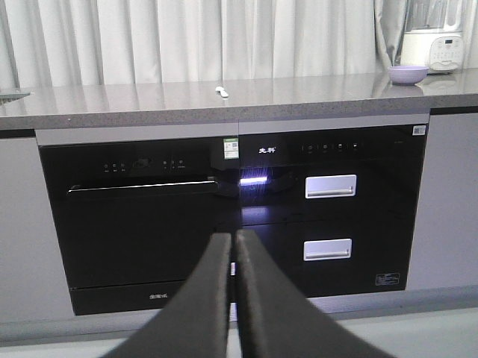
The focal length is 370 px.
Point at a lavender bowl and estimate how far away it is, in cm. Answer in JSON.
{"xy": [402, 74], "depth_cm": 127.6}
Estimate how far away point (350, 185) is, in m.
1.15
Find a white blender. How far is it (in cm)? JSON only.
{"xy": [432, 42], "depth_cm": 143.9}
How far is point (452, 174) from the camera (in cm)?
118.9
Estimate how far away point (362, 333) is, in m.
1.31
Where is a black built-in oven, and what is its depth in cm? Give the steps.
Pixel: (326, 197)
Edges: (56, 230), (414, 210)
Span in pixels = √((414 − 56)² + (230 − 210)²) = 359 px
Physical span ≈ 113.0 cm
Depth = focal length × physical span / span in pixels = 370 × 113.0 / 359 = 116.5 cm
